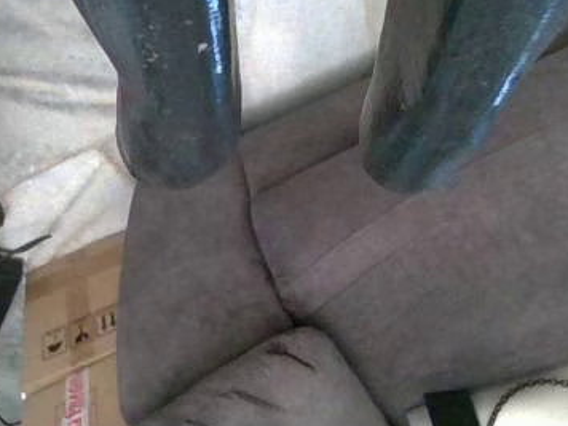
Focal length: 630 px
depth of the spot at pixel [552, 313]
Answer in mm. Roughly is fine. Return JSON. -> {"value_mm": 788}
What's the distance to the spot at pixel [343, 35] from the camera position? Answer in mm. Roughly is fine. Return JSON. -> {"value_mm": 954}
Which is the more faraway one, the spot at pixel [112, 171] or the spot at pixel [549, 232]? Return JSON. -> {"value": "spot at pixel [112, 171]"}
